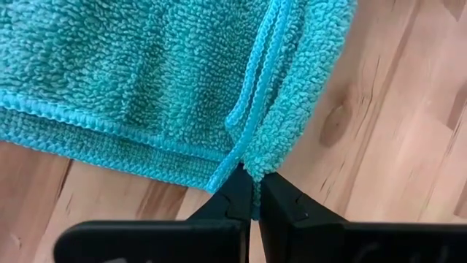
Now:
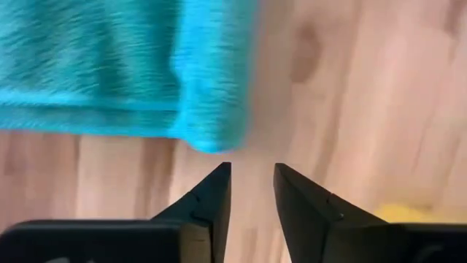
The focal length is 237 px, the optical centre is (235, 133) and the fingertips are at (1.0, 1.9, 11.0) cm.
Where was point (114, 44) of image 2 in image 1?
[159, 71]
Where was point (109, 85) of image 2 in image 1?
[140, 115]
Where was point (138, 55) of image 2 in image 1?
[183, 88]
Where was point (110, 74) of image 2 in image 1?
[145, 103]
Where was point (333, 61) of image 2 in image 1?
[357, 131]
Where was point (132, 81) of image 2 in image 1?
[168, 115]
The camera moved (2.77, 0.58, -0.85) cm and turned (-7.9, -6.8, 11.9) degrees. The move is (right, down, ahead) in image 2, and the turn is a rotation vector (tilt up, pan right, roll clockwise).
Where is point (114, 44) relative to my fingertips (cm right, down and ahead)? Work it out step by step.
Same point in image 1: (159, 71)
Lens distortion: small
Corrected for the turn = (159, 71) rotated by (7.9, 6.8, -11.9) degrees = (172, 52)
Disparity in x = 172 - 114 = 58 px
Pixels from centre = 172 - 235 = -63 px
Depth = (focal length * move right - pixels from centre * move ahead) / disparity = (237 * 2.77 - (-63) * (-0.85)) / 58 = (656.49 - 53.55) / 58 = 602.94 / 58 = 10.4 cm
Right of the camera = (x - centre x) * depth / focal length = (114 - 235) * 10.4 / 237 = -5.3 cm
Down from the camera = (y - centre y) * depth / focal length = (44 - 133) * 10.4 / 237 = -3.9 cm
Offset = (right, down, depth) - fingertips = (-5.3, -3.9, 10.4) - (1.0, 1.9, 11.0) = (-6.3, -5.8, -0.6) cm
Would closing now pinch that exact spot? no
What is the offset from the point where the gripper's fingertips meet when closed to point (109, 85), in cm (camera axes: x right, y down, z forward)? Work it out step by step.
Same point in image 1: (140, 115)
Lens distortion: small
Corrected for the turn = (140, 115) rotated by (7.9, 6.8, -11.9) degrees = (165, 100)
Disparity in x = 165 - 109 = 56 px
Pixels from centre = 165 - 235 = -70 px
Depth = (focal length * move right - pixels from centre * move ahead) / disparity = (237 * 2.77 - (-70) * (-0.85)) / 56 = (656.49 - 59.5) / 56 = 596.99 / 56 = 10.7 cm
Right of the camera = (x - centre x) * depth / focal length = (109 - 235) * 10.7 / 237 = -5.7 cm
Down from the camera = (y - centre y) * depth / focal length = (85 - 133) * 10.7 / 237 = -2.2 cm
Offset = (right, down, depth) - fingertips = (-5.7, -2.2, 10.7) - (1.0, 1.9, 11.0) = (-6.7, -4.1, -0.3) cm
Would closing now pinch that exact spot? no
